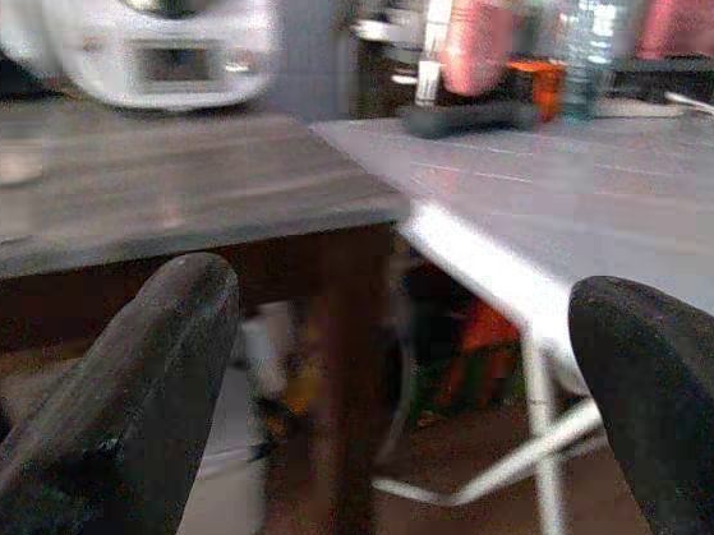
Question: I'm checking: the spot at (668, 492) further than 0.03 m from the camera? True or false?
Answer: true

